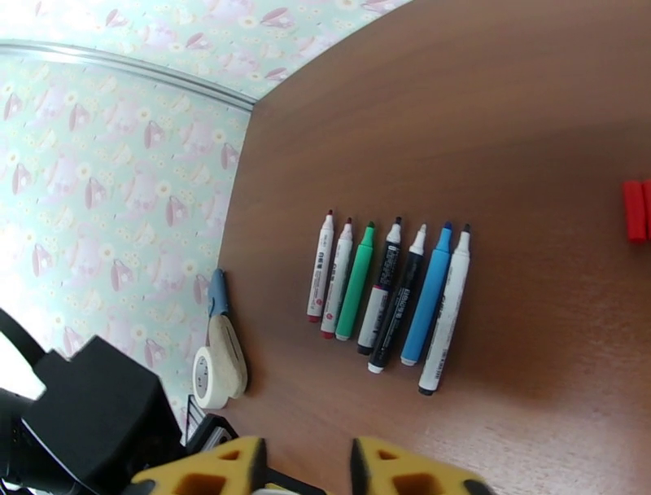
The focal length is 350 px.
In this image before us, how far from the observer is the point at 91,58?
51.0 cm

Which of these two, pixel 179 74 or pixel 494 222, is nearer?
pixel 494 222

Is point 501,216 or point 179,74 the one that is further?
point 179,74

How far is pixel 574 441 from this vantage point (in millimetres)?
152

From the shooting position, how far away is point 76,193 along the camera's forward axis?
569mm

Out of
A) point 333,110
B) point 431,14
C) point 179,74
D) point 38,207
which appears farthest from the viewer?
point 179,74

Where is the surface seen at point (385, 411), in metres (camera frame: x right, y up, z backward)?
(0.063, -0.129, -0.295)

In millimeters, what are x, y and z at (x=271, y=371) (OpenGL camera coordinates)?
(-64, -139, -466)

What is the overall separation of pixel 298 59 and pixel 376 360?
593 millimetres

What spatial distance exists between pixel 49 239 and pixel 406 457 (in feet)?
2.46

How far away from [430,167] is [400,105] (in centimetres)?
9.9

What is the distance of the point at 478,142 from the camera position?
259 millimetres

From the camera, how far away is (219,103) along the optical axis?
74.1cm

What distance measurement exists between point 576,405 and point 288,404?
0.34m

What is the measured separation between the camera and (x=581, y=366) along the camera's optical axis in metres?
0.16

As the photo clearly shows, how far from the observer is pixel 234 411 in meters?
0.54

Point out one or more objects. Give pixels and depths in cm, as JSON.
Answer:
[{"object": "wall", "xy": [122, 203], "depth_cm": 63.6}]

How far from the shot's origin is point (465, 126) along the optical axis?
0.887 ft
